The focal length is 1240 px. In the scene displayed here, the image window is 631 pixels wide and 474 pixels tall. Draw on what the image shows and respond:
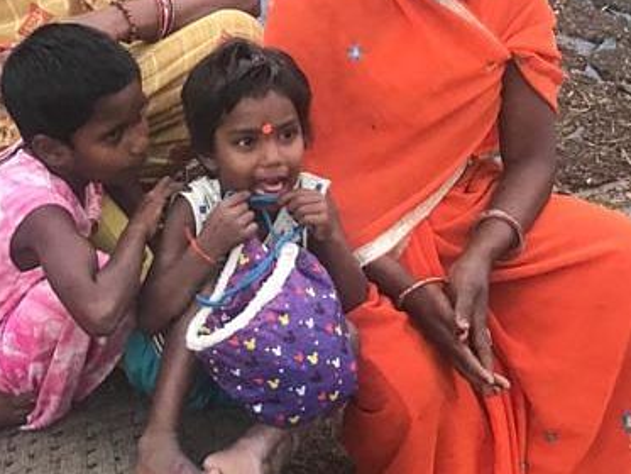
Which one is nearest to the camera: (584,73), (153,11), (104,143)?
(104,143)

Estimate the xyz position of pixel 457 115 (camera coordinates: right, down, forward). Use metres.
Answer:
(0.26, -0.22, 2.31)

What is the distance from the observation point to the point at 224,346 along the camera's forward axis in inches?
80.5

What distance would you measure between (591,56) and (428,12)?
2350mm

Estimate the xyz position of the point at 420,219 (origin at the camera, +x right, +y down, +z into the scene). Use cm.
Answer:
(19, -3, 235)

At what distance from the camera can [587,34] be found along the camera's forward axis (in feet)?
15.1

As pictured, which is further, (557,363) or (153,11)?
(153,11)

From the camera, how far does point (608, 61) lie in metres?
4.43

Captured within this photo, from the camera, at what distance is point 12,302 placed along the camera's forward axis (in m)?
2.25

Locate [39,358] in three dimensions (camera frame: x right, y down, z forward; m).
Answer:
(-0.50, 0.22, 2.24)

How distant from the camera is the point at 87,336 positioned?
224 cm

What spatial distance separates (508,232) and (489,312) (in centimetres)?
17

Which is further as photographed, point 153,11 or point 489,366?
point 153,11

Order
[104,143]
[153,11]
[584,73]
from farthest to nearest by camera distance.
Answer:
1. [584,73]
2. [153,11]
3. [104,143]

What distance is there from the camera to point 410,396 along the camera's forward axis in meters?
2.16

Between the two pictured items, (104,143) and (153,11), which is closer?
(104,143)

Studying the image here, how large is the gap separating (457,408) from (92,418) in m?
0.68

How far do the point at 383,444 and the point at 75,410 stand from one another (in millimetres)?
602

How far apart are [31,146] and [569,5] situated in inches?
123

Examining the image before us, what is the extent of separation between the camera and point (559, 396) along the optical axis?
7.65ft

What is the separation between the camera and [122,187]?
93.0 inches

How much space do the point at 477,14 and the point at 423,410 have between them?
72 centimetres

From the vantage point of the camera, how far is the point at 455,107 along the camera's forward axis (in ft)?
7.53
